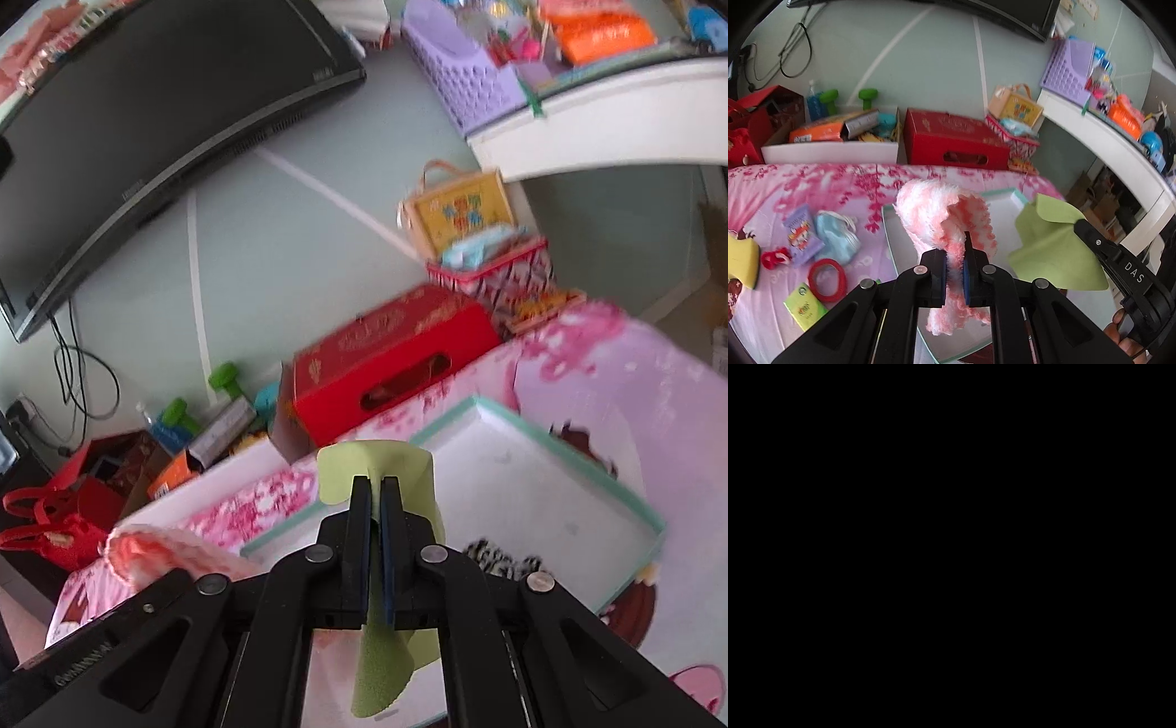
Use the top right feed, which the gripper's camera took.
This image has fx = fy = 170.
1. Of the two, the red box at x=952, y=140 and the blue face mask at x=835, y=238, which one is farther back?
the red box
2. What's the z-distance of the spot at x=1046, y=207 from the camera in inches? A rough figure will do. Say it as you would aloud.
seven inches
3. How far does the spot at x=1005, y=262 lie from the point of view of this shot in inches? A rough figure will do. Say it as you would aloud.
ten inches
4. What is the Euclidean distance between the red box at x=952, y=140 and the blue face mask at x=835, y=238 in inches? A rough figure will do. Say it as you would aloud.
fifteen inches
5. Between the spot at x=924, y=47 and the spot at x=1092, y=163, which is at greater depth?
the spot at x=1092, y=163
6. Tell me if the spot at x=906, y=275 is beyond 5.3 inches from the camera. Return a boolean.
false
7. What's the depth to the spot at x=1083, y=155 in inches? A rough figure will do. Say it as you would aloud.
forty-six inches
8. Kindly provide the distance between the spot at x=1083, y=155 and the spot at x=1092, y=163. Answer in inches. A rough figure will do. Say it as you would aloud.
twelve inches
